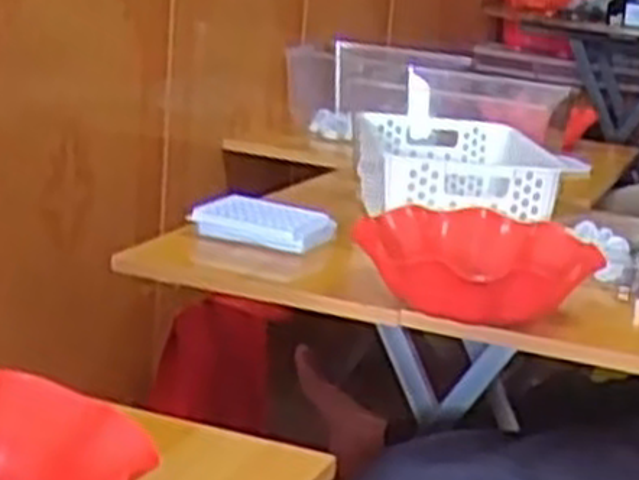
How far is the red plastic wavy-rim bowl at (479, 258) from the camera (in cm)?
106.7
